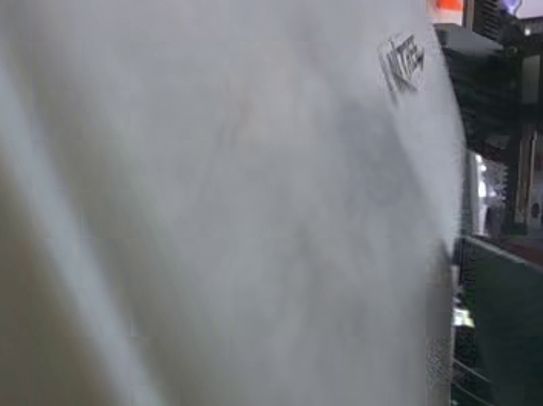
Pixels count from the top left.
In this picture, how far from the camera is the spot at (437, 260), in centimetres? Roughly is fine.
11 centimetres.
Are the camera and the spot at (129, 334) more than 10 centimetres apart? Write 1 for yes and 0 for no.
0
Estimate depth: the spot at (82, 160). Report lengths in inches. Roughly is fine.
2 inches.
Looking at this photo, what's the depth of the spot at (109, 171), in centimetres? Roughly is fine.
5 centimetres.
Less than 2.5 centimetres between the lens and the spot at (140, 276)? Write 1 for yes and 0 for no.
0
